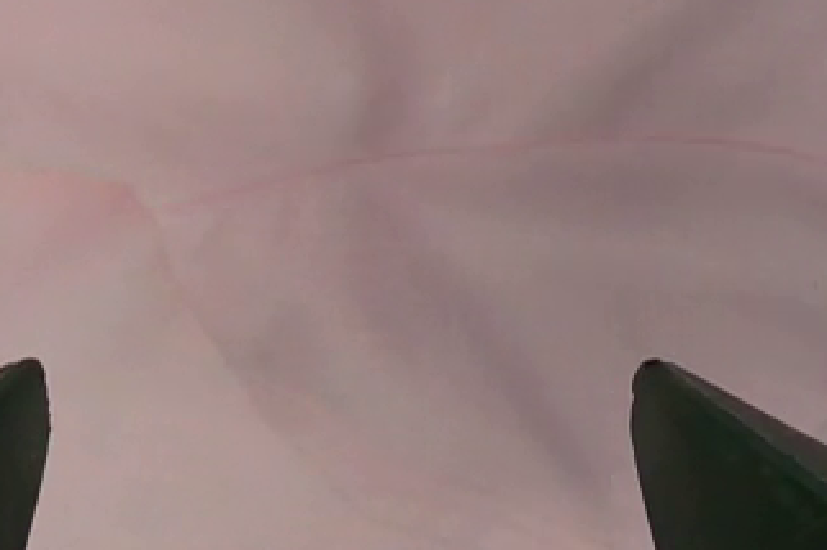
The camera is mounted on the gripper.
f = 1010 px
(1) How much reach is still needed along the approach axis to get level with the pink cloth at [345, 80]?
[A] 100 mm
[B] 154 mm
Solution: [A]
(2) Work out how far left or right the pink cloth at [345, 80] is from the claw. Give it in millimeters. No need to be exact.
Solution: right: 1 mm
